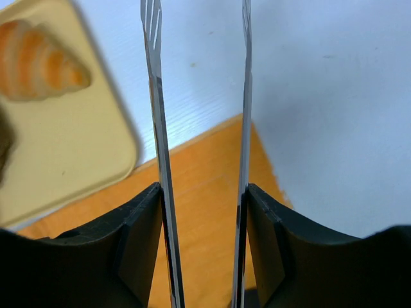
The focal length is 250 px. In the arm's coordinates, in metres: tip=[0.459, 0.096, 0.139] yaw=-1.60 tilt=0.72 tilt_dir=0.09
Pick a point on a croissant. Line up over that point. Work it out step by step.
Croissant: pixel (39, 60)
Spot straight below the gripper: (218, 155)
Error right in the picture ≈ -0.177 m
Error up in the picture ≈ 0.100 m
Picture right, in the arm's axes = (cos(yaw), sin(yaw)) = (cos(-1.60), sin(-1.60)) = (-0.029, -1.000)
Picture up, in the arm's axes = (-sin(yaw), cos(yaw)) = (1.000, -0.029)
Move = error right × picture right + error up × picture up = -0.177 × (-0.029, -1.000) + 0.100 × (1.000, -0.029) = (0.105, 0.174) m
New position = tip + move = (0.459, 0.096) + (0.105, 0.174) = (0.564, 0.270) m
Length of the move = √(0.105² + 0.174²) = 0.203 m
Already lined up (within 0.02 m)? 0.203 ≥ 0.02, so no
